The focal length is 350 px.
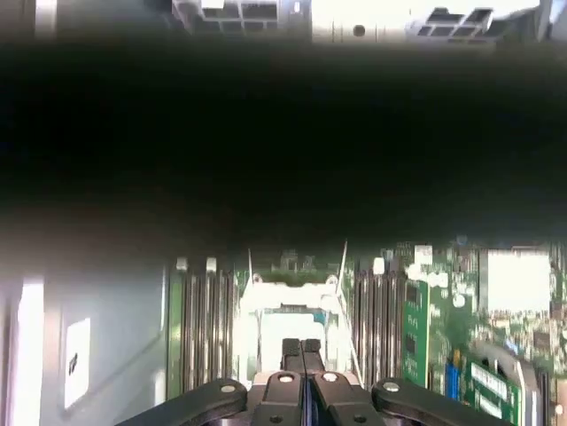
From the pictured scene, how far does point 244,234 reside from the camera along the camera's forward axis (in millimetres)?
256

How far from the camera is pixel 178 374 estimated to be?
9.95 inches

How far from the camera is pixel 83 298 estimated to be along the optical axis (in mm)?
150

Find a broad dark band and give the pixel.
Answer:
(283,133)

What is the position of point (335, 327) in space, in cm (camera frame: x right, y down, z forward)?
(3.9, 7.9, 25.2)

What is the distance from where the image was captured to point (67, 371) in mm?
139

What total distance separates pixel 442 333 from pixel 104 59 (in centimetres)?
27.0

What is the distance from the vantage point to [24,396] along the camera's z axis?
0.351 feet

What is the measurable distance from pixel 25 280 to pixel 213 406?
0.231 feet

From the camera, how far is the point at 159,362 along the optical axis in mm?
246

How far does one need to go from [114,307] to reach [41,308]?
73 millimetres

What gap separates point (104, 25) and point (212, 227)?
13.8 centimetres

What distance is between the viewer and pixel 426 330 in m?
0.221

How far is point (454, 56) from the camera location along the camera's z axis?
0.765 feet

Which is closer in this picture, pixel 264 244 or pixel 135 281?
pixel 135 281

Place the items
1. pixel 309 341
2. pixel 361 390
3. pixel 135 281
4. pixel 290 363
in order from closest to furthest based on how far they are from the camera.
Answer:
pixel 361 390 → pixel 290 363 → pixel 309 341 → pixel 135 281

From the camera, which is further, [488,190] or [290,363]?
[488,190]

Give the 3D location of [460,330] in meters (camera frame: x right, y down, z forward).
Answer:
(0.130, 0.083, 0.254)
